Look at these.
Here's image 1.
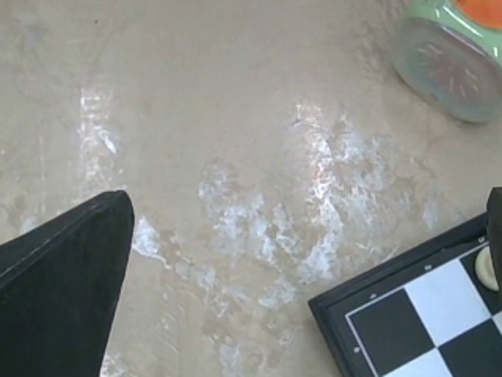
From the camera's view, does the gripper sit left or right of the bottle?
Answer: left
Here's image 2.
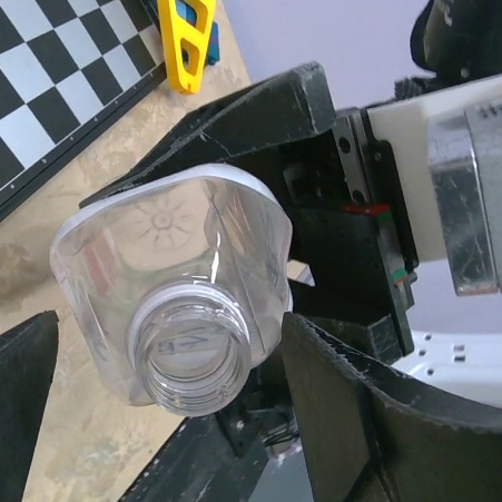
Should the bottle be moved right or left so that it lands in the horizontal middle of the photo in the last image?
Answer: right
